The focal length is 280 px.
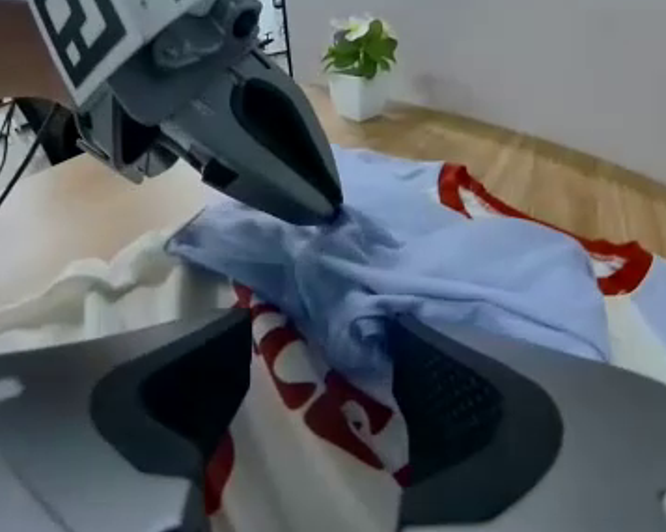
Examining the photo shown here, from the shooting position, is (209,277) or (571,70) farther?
(571,70)

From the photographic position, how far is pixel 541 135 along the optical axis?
0.31m

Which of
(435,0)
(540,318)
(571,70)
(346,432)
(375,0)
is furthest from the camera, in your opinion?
(375,0)

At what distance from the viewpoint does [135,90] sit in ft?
0.26

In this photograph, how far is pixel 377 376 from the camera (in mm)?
131

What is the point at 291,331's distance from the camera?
14.4 centimetres

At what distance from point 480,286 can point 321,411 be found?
0.333 feet

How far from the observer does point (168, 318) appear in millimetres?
153

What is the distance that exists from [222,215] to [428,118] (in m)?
0.33

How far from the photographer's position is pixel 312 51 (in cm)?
47.1

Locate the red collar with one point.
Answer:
[610,252]

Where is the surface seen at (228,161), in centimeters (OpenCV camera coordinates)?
(-4.7, -4.5, 11.5)

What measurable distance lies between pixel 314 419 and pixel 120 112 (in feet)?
0.49

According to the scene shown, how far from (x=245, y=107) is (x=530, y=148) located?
1.152ft

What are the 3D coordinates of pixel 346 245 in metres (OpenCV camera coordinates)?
(0.008, -0.012, 0.165)

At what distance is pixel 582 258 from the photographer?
163 mm

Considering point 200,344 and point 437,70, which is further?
point 437,70

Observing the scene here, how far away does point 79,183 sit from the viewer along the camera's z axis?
27.4cm
